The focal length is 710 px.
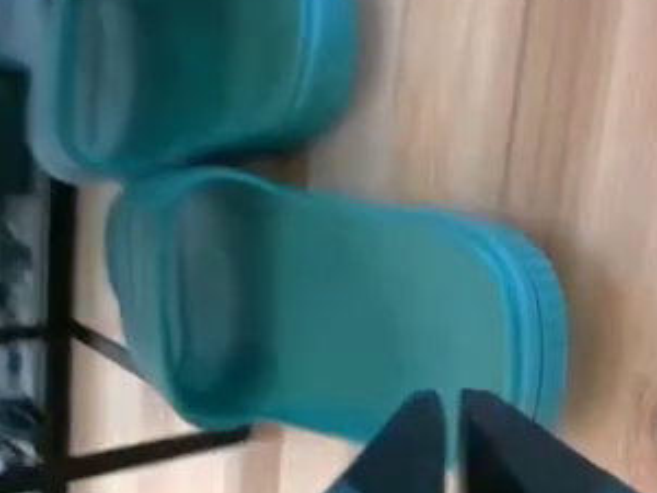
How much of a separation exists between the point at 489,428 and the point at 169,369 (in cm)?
23.9

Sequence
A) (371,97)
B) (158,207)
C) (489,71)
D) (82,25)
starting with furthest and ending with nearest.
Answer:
(82,25)
(158,207)
(371,97)
(489,71)

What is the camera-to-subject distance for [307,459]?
12.15 inches

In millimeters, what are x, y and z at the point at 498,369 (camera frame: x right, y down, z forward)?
(50, 36, 202)

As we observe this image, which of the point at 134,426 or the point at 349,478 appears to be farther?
the point at 134,426

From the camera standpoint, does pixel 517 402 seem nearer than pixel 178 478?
Yes

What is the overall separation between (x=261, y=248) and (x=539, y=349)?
0.129 meters

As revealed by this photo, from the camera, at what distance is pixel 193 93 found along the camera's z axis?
12.57 inches

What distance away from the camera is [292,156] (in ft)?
1.034

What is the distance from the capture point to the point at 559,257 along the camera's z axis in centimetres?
21.7

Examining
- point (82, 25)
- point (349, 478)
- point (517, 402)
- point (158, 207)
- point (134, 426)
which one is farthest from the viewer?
point (134, 426)

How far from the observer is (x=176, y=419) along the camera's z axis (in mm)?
391

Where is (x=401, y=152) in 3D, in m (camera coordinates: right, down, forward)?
(0.028, -0.035, 0.268)

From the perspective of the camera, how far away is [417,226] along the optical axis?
0.751 ft

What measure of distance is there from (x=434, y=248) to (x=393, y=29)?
0.315 ft

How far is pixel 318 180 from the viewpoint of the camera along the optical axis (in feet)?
0.995

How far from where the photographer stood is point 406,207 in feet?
0.812

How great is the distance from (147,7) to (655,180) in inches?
9.69

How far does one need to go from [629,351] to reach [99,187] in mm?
345

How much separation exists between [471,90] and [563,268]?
70 millimetres

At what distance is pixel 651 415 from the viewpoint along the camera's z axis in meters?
0.194

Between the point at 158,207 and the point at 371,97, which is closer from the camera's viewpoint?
the point at 371,97

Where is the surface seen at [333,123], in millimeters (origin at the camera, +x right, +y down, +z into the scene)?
(3, -49, 290)
